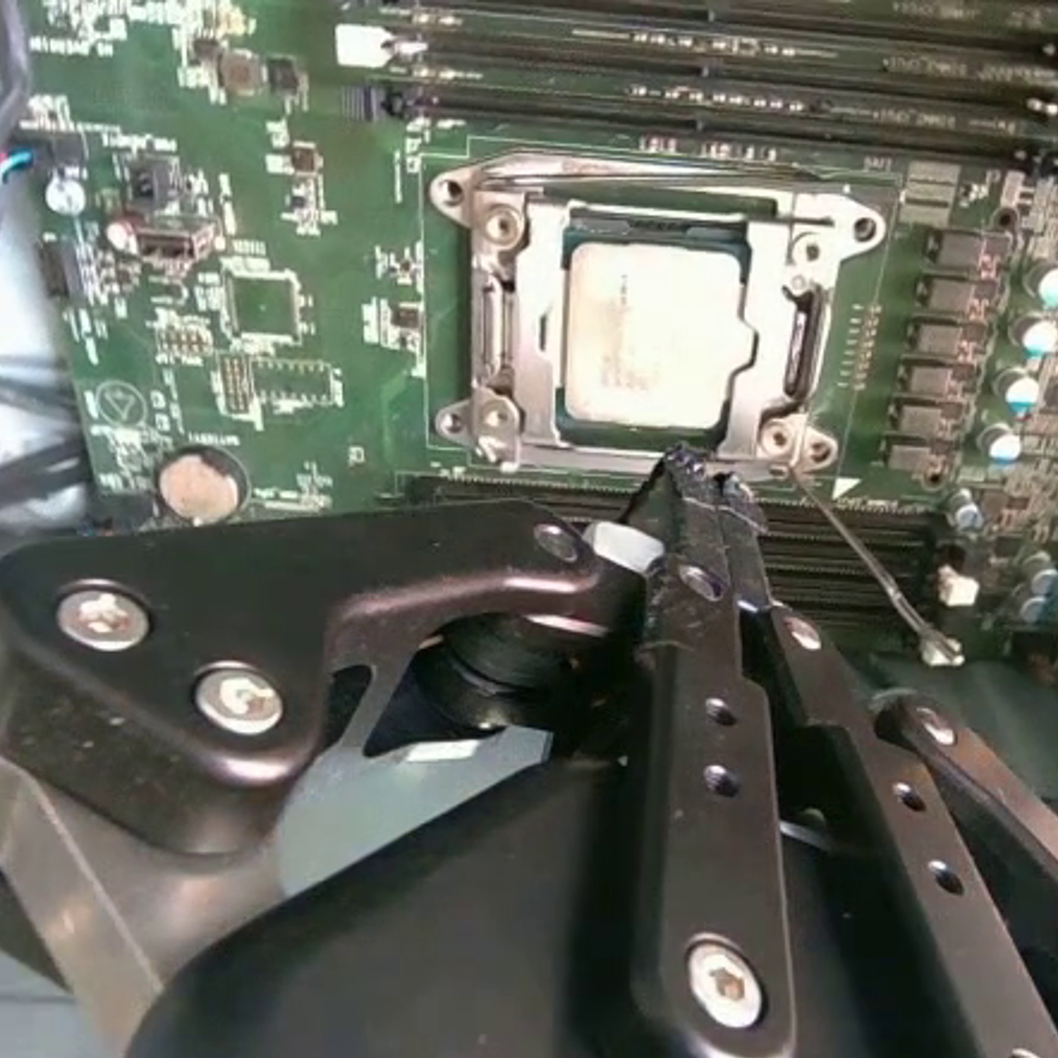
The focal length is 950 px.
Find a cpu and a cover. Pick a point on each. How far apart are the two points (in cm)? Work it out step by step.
Cpu: at (645, 326), depth ≈ 22.0 cm
Cover: at (496, 309), depth ≈ 22.0 cm
Difference across the image ≈ 3.5 cm
Depth difference = 22.0 - 22.0 = 0.0 cm
Distance = √(difference across the image² + depth difference²) = √(3.5² + 0.0²) = 3.5 cm
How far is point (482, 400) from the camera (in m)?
0.233
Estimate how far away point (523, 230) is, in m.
0.211
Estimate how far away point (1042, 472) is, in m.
0.248
